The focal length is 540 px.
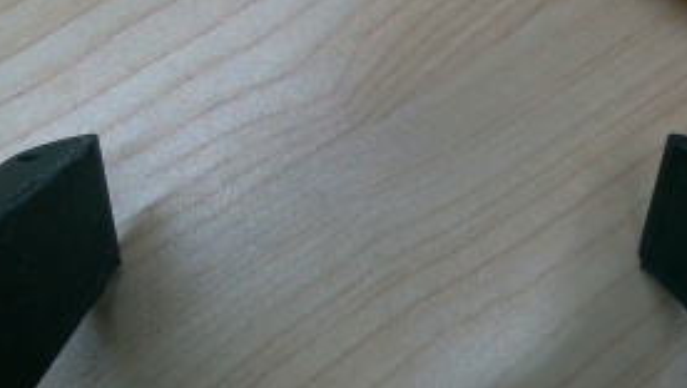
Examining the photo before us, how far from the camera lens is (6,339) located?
63mm

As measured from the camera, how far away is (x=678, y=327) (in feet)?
0.34

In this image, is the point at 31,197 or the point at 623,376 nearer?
the point at 31,197

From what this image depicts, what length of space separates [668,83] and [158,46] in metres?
0.12

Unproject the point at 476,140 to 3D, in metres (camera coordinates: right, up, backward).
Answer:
(0.028, 0.011, -0.115)

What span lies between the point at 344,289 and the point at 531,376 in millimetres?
37

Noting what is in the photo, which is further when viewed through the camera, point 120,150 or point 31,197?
point 120,150

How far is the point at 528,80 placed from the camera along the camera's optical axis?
0.393 ft

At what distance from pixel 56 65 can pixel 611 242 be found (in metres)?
0.12

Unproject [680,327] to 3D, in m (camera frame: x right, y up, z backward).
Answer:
(0.064, -0.025, -0.102)

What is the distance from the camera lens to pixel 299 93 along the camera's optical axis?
0.385 ft

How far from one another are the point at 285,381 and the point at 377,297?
0.074 ft

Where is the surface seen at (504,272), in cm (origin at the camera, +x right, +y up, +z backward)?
(3.1, -1.5, -10.5)

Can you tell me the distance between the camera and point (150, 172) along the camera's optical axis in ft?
0.36

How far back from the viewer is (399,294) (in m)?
0.10

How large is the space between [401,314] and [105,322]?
55 millimetres

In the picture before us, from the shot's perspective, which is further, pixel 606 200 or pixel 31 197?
pixel 606 200

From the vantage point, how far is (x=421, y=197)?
11.0 cm

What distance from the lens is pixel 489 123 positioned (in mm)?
116

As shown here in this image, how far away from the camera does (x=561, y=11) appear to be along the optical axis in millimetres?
127

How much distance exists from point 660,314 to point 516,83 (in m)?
0.06
